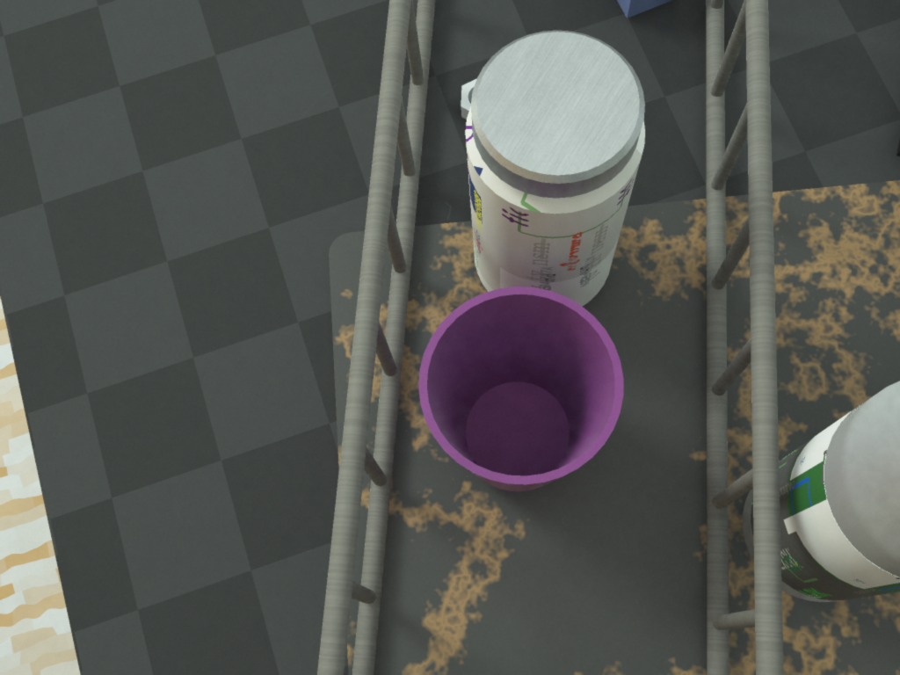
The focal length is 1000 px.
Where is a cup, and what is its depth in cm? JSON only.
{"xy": [520, 387], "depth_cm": 44.2}
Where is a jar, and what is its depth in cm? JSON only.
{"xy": [552, 162], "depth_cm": 32.6}
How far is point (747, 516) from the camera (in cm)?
41.5
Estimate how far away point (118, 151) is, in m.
0.494
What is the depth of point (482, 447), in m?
0.434
